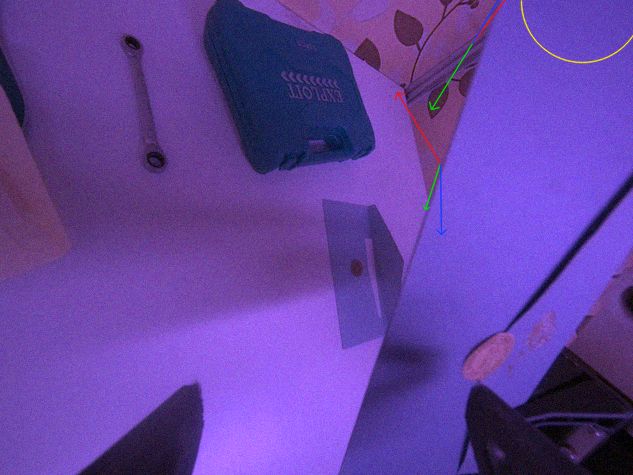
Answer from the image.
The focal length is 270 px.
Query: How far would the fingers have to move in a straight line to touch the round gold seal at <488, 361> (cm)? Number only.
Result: 6.8
